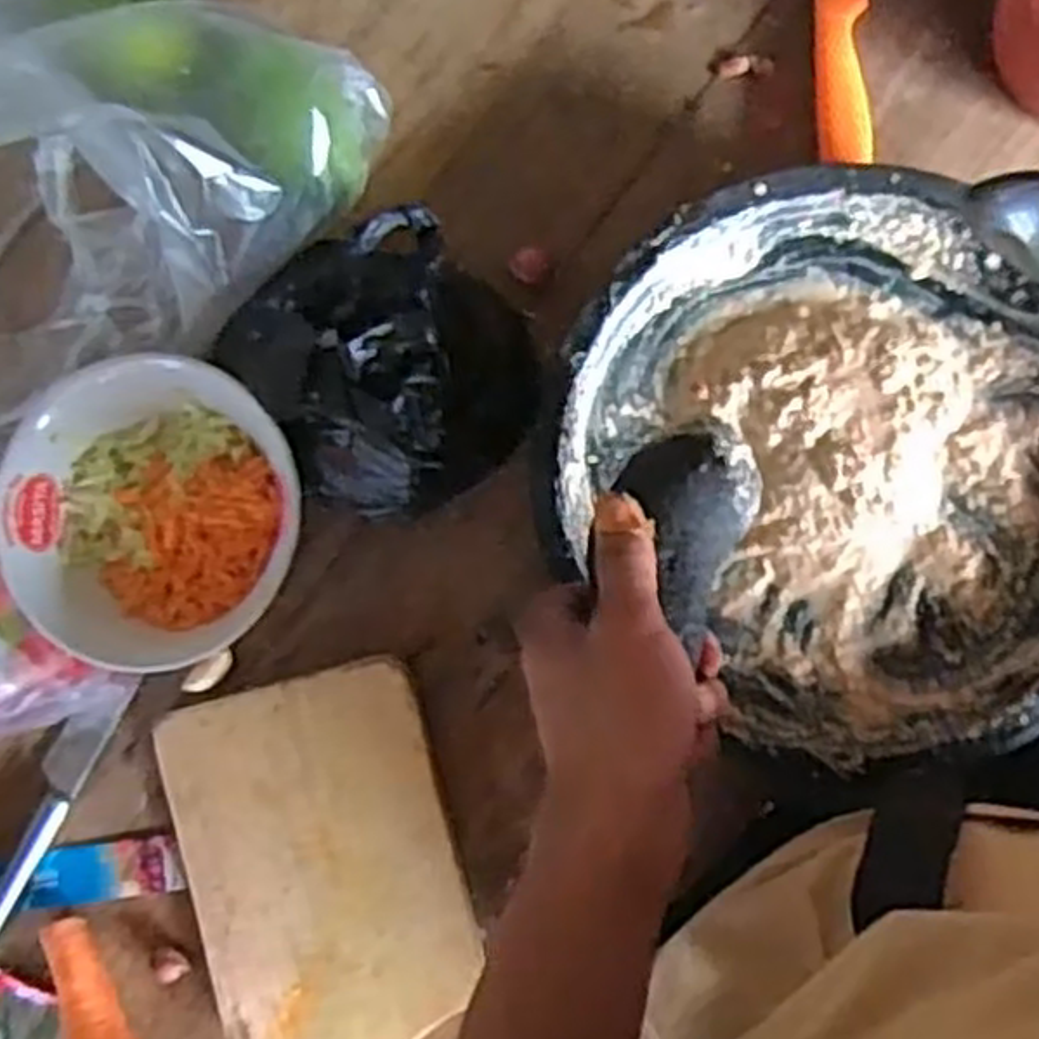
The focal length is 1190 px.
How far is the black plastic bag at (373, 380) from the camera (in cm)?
59.1
